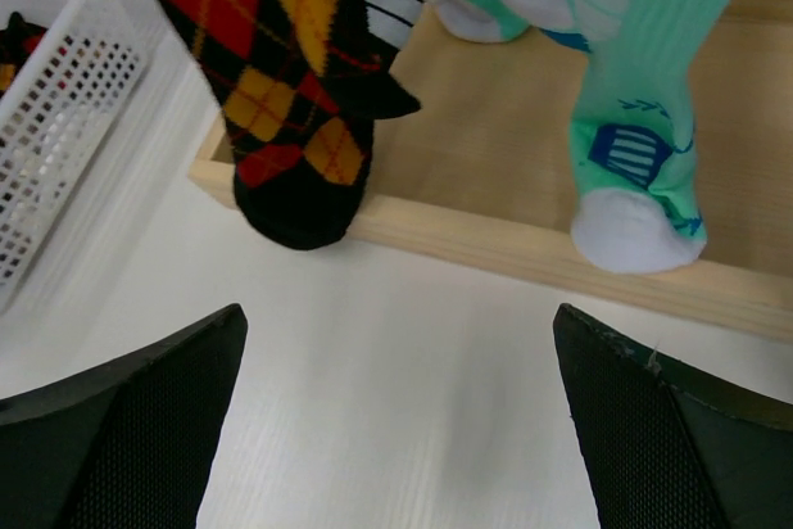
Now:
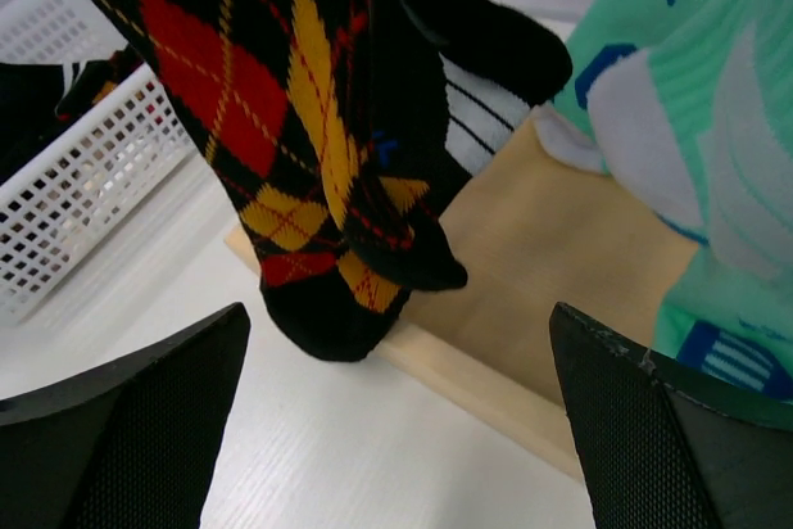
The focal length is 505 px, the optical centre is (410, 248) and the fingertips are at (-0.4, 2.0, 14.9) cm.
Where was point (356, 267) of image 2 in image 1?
[320, 153]
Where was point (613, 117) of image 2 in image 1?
out of view
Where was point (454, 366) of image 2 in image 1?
[422, 216]
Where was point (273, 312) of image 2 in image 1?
[254, 216]
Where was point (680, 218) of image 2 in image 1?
[559, 24]
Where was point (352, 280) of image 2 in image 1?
[319, 165]
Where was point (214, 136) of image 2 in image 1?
[201, 27]
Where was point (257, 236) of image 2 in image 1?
[237, 131]
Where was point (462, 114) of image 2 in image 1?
out of view
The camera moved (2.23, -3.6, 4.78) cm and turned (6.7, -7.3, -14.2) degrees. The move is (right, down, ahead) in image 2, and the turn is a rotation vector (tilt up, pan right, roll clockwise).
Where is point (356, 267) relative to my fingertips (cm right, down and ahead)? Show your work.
In image 1: (320, 153)
Lens distortion: small
Without the rotation = (320, 153) rotated by (-6.7, 7.3, 14.2) degrees = (404, 203)
Shift in y = 203 - 267 = -64 px
Pixels from centre = 203 - 248 = -45 px
Depth = (focal length * move down - pixels from centre * move ahead) / shift = (505 * (-3.6) - (-45) * 4.78) / (-64) = (-1818 - (-215.1)) / (-64) = -1602.9 / (-64) = 25.0 cm
Right of the camera = (x - centre x) * depth / focal length = (356 - 410) * 25.0 / 505 = -2.7 cm
Down from the camera = (y - centre y) * depth / focal length = (267 - 248) * 25.0 / 505 = 0.9 cm
Offset = (right, down, depth) - fingertips = (-2.7, 0.9, 25.0) - (-0.4, 2.0, 14.9) = (-2.3, -1.1, 10.1) cm
If I closed now, would that point be between the fingertips? no
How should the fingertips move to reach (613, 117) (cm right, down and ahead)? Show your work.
In image 1: out of view, so can't triangulate
Depth ≈ 14.6 cm
Right of the camera = (x - centre x) * depth / focal length = (613 - 410) * 14.6 / 505 = 5.9 cm
Down from the camera = (y - centre y) * depth / focal length = (117 - 248) * 14.6 / 505 = -3.8 cm
Offset = (right, down, depth) - fingertips = (5.9, -3.8, 14.6) - (-0.4, 2.0, 14.9) = (6.3, -5.8, -0.3) cm
If I closed now, would that point be between the fingertips? no
